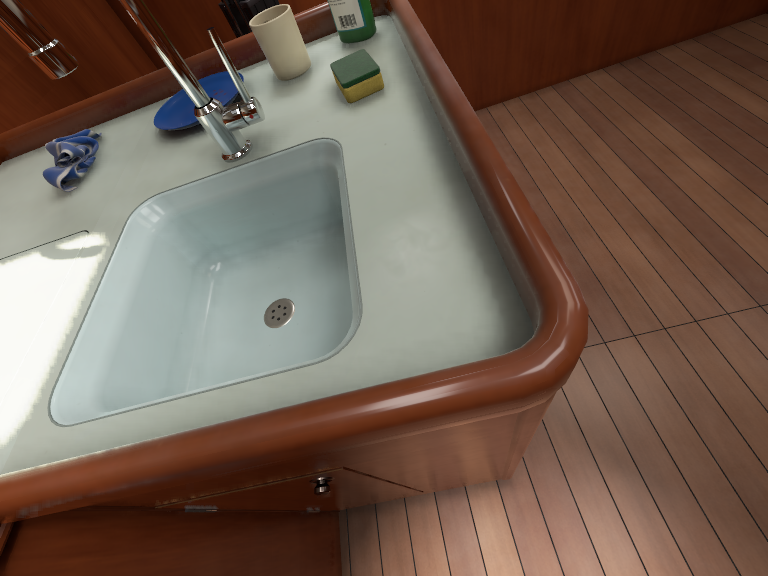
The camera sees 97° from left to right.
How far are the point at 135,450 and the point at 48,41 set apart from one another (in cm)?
32.1

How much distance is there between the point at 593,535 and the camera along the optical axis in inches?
33.79

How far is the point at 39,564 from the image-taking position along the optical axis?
0.34m

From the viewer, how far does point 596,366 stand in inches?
42.01

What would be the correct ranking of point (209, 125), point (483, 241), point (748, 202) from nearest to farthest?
point (483, 241)
point (209, 125)
point (748, 202)

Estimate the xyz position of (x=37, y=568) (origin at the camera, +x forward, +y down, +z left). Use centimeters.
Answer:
(33.9, 28.1, 34.8)

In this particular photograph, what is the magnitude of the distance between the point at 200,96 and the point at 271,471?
504mm

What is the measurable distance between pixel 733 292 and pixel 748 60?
4.498 feet

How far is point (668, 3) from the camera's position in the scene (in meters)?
1.66

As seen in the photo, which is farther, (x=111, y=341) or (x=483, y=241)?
(x=111, y=341)

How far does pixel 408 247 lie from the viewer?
1.145 ft

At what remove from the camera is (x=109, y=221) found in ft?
1.78

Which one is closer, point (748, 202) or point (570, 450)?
point (570, 450)

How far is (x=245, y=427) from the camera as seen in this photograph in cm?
23.4

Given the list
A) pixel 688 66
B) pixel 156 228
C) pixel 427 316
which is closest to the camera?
pixel 427 316

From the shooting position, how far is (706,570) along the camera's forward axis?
0.78 meters

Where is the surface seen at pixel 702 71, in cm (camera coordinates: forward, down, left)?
(165.2, -105.9, -155.8)

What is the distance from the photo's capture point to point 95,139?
0.76 metres

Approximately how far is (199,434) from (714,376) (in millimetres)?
1315

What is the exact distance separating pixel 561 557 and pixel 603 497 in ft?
0.61

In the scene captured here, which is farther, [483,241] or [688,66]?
[688,66]

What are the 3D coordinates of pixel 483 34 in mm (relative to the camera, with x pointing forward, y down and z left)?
(1651, -1240, -487)

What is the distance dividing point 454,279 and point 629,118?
188.2 centimetres
